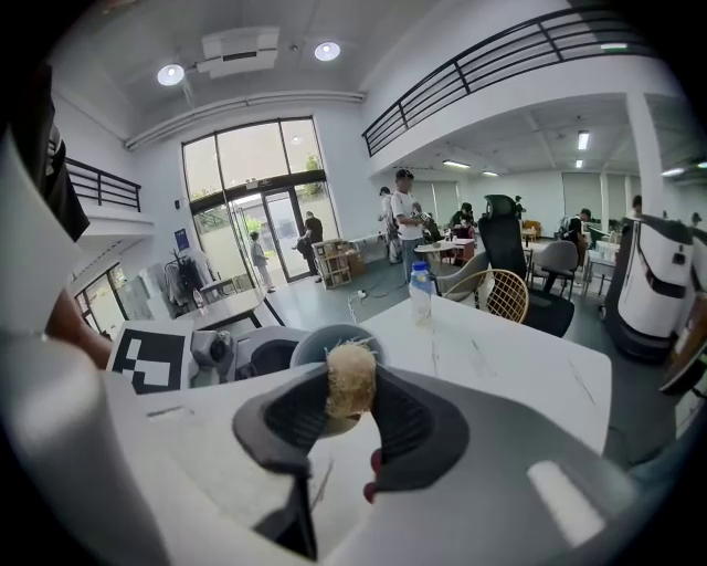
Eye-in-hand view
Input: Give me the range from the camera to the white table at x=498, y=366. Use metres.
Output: 0.285
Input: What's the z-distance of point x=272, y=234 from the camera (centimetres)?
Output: 384.9
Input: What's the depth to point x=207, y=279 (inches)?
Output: 118.3
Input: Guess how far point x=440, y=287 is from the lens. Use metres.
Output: 1.091
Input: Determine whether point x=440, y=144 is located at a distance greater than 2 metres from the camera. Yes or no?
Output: yes
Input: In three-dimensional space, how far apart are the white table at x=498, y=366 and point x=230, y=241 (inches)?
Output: 191.6
